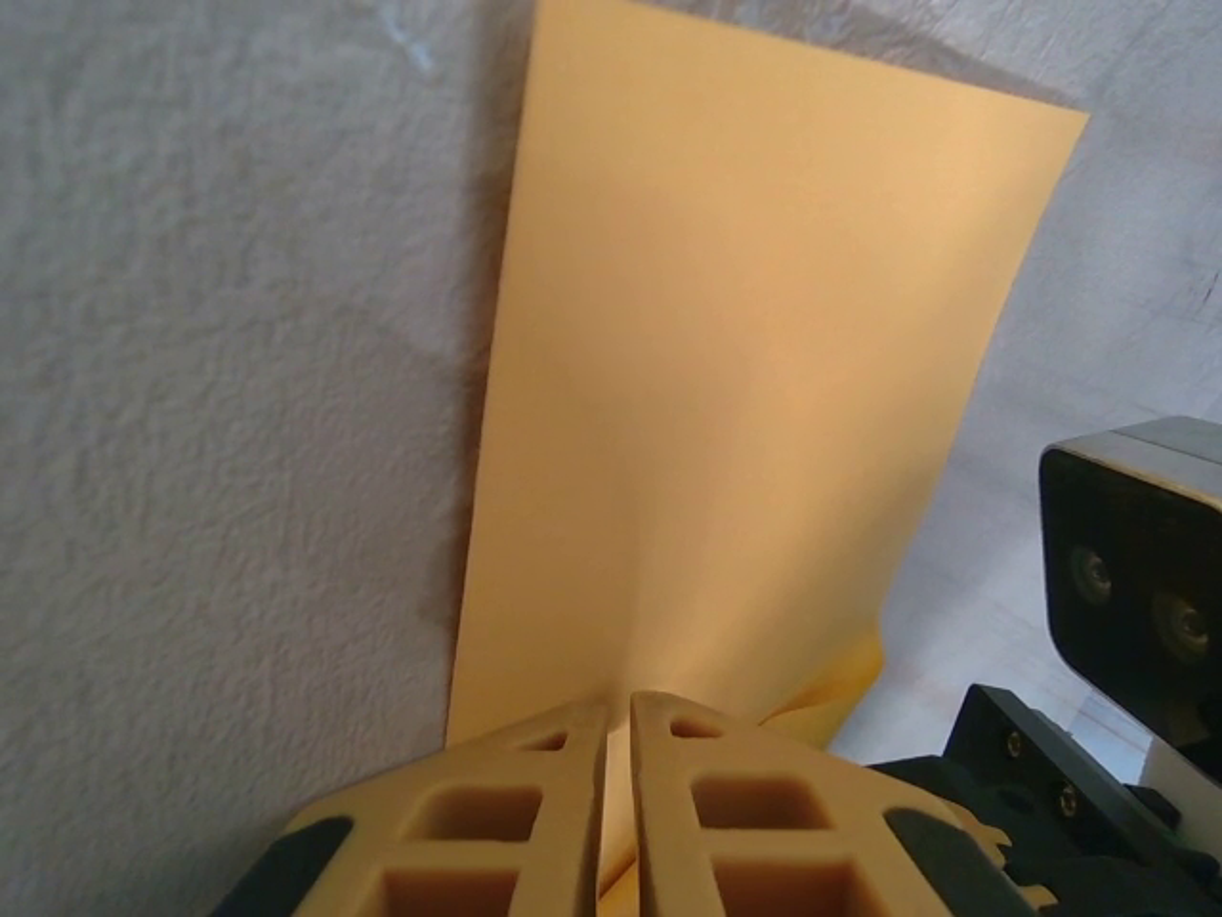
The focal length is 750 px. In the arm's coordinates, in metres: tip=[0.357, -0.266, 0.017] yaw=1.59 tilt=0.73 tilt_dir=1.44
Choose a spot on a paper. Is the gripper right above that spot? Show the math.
Paper: pixel (770, 234)
Where the gripper would land: (600, 716)
Error right in the image ≈ 0.021 m
Error up in the image ≈ 0.059 m
Image right, in the arm's axes = (cos(yaw), sin(yaw)) = (cos(1.59), sin(1.59)) = (-0.019, 1.000)
Image up, in the arm's axes = (-sin(yaw), cos(yaw)) = (-1.000, -0.019)
Move = error right × image right + error up × image up = 0.021 × (-0.019, 1.000) + 0.059 × (-1.000, -0.019) = (-0.059, 0.020) m
Target = tip + move = (0.357, -0.266) + (-0.059, 0.020) = (0.298, -0.246) m
Length of the move = √((-0.059)² + 0.020²) = 0.062 m
Lined up (within 0.02 m)? 0.062 ≥ 0.02, so no
